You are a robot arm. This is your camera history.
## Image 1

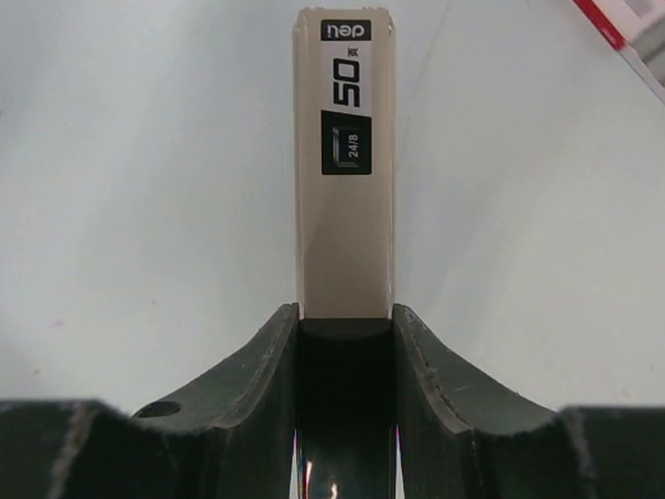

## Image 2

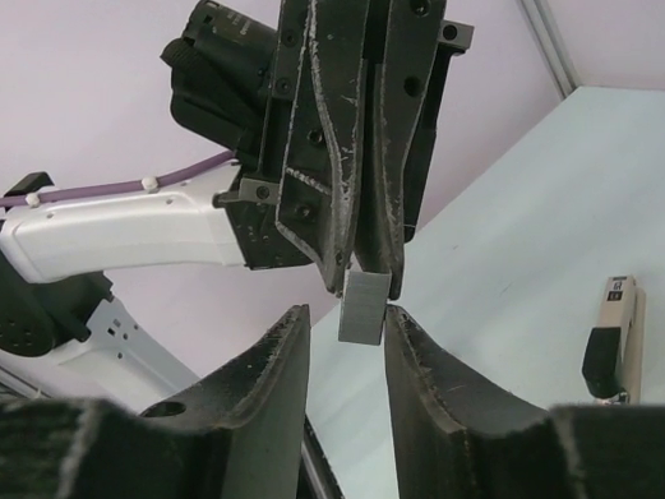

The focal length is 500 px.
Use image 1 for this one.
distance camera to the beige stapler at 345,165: 126 mm
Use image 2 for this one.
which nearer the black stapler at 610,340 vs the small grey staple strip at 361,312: the small grey staple strip
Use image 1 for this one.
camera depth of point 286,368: 96 mm
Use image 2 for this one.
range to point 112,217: 339 mm
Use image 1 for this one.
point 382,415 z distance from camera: 128 mm
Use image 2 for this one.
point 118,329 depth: 446 mm
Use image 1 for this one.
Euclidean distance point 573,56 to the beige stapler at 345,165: 162 mm
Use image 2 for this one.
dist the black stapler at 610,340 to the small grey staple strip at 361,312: 387 mm
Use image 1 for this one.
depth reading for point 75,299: 249 mm
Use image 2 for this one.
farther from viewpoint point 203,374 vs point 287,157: point 203,374
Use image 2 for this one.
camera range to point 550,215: 685 mm
